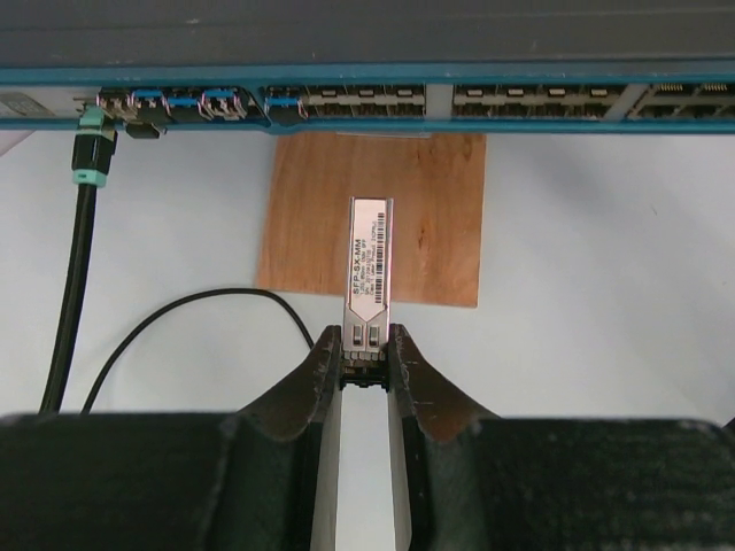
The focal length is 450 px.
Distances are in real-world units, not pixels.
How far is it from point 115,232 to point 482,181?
1.286 feet

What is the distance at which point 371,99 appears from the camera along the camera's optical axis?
0.172 metres

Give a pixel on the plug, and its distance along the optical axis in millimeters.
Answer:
(368, 268), 143 millimeters

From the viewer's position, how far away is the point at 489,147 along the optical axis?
1.528 ft

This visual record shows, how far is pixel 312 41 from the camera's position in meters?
0.157

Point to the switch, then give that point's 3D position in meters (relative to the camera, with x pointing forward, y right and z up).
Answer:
(368, 35), at (0.154, -0.001, 0.085)

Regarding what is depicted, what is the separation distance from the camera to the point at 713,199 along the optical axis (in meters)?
0.443

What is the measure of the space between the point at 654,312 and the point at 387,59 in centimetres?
40.1

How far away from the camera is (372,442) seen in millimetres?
432

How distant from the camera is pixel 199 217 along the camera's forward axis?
1.559 ft

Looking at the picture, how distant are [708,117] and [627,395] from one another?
0.326m

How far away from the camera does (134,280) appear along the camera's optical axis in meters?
0.468

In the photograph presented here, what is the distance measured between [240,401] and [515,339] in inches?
10.89

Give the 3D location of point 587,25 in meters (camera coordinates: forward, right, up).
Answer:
(0.145, 0.071, 0.083)

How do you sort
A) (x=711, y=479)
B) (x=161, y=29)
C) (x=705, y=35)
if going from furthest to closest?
(x=161, y=29), (x=705, y=35), (x=711, y=479)

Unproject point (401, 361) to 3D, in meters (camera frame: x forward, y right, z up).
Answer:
(0.106, 0.007, -0.019)

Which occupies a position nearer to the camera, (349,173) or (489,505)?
(489,505)

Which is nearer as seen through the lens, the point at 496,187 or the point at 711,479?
the point at 711,479

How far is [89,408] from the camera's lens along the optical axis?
448 mm

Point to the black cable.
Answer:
(71, 299)
